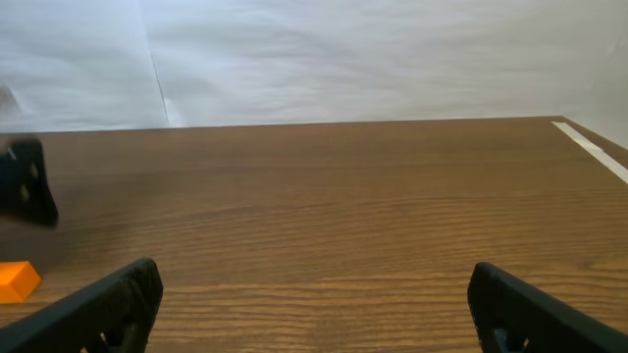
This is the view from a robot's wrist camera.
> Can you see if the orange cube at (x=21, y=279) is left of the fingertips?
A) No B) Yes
B)
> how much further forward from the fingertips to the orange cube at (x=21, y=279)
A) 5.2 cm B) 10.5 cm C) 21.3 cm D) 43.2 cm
B)
